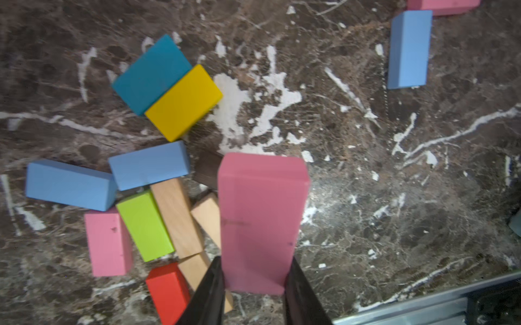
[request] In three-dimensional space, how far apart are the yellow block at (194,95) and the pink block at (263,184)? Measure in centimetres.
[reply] 12.5
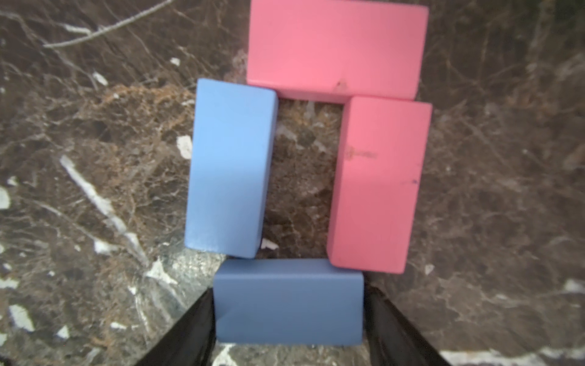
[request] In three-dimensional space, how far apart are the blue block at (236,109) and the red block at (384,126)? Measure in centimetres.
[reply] 5.4
